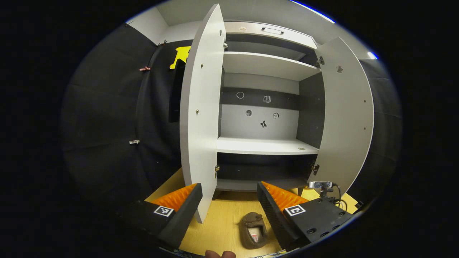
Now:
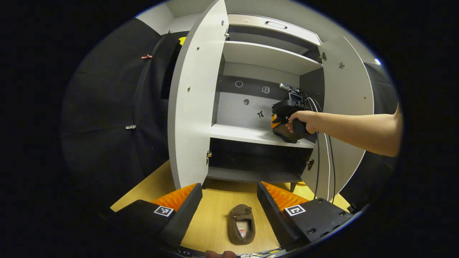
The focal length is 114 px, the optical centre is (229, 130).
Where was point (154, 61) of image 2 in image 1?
[152, 73]
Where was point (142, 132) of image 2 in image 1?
[147, 147]
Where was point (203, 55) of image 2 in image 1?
[206, 69]
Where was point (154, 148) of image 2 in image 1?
[159, 161]
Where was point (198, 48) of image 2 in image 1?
[202, 65]
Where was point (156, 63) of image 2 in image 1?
[155, 76]
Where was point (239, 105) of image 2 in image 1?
[242, 117]
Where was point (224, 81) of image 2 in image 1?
[225, 93]
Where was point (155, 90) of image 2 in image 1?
[156, 104]
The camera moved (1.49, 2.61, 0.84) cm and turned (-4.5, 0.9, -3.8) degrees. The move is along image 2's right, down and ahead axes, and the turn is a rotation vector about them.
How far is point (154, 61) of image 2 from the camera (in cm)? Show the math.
Match in image 1: (152, 73)
Lens distortion: too large to triangulate
Estimated depth ~ 68.0 cm
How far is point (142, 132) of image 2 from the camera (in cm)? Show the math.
Match in image 1: (147, 147)
Lens distortion: too large to triangulate
Estimated depth ~ 77.9 cm
